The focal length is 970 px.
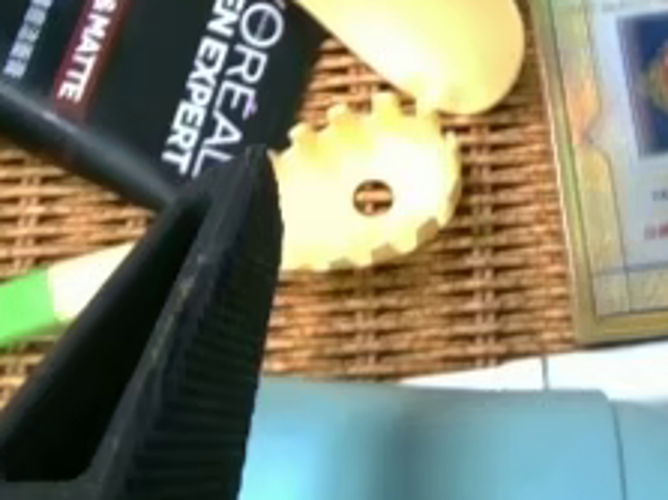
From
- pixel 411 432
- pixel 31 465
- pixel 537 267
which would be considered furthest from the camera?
pixel 537 267

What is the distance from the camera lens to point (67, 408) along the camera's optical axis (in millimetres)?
89

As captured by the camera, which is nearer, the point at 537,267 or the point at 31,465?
the point at 31,465

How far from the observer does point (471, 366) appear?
0.228 metres

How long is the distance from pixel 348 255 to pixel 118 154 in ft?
0.193

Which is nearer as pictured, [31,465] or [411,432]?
[31,465]

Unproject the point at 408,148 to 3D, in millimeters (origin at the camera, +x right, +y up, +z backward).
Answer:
(18, 24, -230)

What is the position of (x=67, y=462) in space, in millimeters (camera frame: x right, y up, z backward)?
(-22, -18, -88)

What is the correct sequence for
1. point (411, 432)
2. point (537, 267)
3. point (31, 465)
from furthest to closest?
point (537, 267) > point (411, 432) > point (31, 465)

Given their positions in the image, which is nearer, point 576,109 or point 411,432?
point 411,432

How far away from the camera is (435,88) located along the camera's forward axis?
23.5cm

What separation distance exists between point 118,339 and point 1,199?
179 millimetres

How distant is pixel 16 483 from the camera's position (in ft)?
0.269

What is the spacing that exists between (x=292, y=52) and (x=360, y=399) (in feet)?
0.344

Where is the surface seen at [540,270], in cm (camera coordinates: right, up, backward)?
(5.0, -0.5, -22.9)

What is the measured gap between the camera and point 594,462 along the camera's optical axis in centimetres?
15.4

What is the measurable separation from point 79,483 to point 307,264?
151 millimetres

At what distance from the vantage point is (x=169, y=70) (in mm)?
238

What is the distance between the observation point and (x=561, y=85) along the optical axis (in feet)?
0.782

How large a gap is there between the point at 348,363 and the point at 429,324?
0.069 ft

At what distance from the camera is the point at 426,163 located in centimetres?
22.9

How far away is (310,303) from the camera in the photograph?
0.239m

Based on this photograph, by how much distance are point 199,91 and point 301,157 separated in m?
0.029
